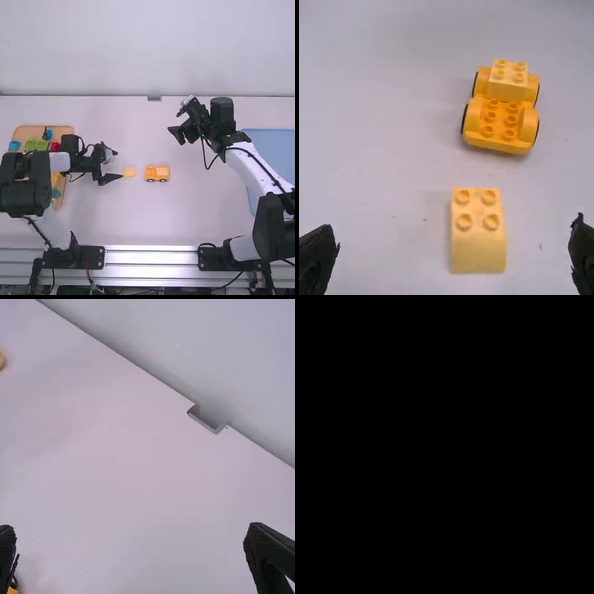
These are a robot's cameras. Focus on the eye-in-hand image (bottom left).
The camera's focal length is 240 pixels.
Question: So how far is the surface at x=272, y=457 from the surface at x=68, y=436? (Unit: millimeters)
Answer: Approximately 322mm.

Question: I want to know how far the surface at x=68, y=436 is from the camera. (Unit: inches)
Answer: Approximately 14.8in.

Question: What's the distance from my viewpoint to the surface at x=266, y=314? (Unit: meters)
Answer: Approximately 0.305m.

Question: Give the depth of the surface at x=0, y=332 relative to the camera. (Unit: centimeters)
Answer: Approximately 51.6cm.

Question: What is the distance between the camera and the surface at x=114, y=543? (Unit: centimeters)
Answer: Approximately 29.3cm.

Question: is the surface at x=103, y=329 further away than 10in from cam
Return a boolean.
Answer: True

